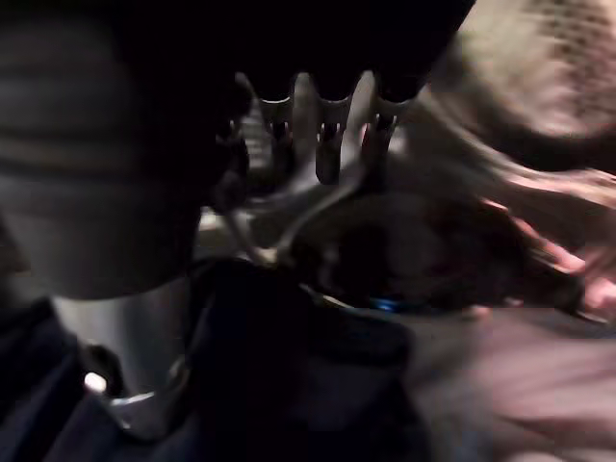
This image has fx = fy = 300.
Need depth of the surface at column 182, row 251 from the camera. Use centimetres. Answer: About 6.6 cm from the camera.
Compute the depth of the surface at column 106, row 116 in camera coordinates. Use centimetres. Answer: I'd estimate 4.4 cm.
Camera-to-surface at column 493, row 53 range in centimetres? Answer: Maybe 13.0 cm.
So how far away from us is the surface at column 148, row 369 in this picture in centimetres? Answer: It's 7.1 cm away.
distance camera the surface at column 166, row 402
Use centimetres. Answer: Around 7.8 cm.
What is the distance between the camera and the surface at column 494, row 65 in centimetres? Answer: 13.2 cm.
